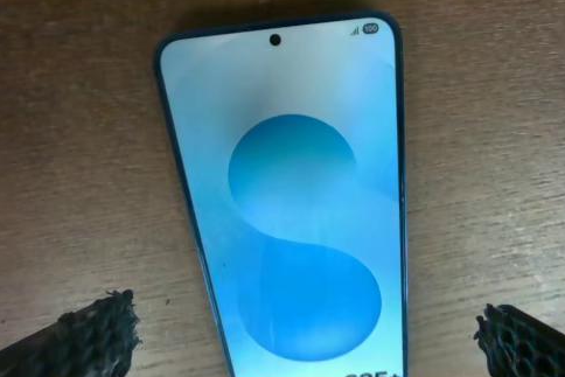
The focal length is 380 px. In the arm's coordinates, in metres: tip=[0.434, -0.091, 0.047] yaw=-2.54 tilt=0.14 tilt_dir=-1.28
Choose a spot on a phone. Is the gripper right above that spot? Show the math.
Phone: at (283, 89)
Spot straight below the gripper: (308, 245)
Offset right in the image: about -0.008 m
Offset up in the image: about 0.053 m
Image right, in the arm's axes = (cos(yaw), sin(yaw)) = (cos(-2.54), sin(-2.54)) = (-0.824, -0.566)
Image up, in the arm's axes = (-sin(yaw), cos(yaw)) = (0.566, -0.824)
Move = offset right * image right + offset up * image up = -0.008 * (-0.824, -0.566) + 0.053 * (0.566, -0.824) = (0.037, -0.039) m
Goal = tip + move = (0.434, -0.091) + (0.037, -0.039) = (0.471, -0.130) m
Length of the move = sqrt(0.037^2 + (-0.039)^2) = 0.054 m
Lined up (within 0.02 m)? 0.054 >= 0.02, so no
